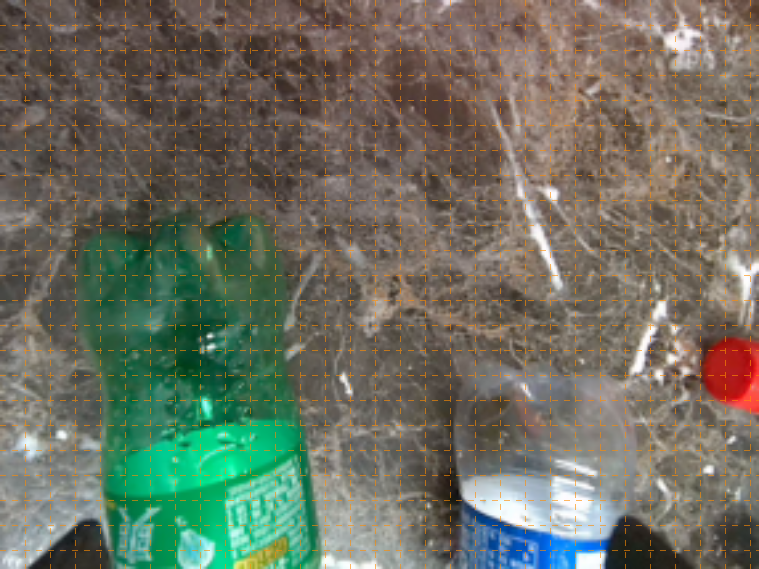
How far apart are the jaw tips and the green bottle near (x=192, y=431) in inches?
about 2.4 inches

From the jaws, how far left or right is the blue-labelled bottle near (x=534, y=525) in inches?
right by 2.4 inches

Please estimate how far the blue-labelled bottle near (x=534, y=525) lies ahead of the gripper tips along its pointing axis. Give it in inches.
about 1.9 inches

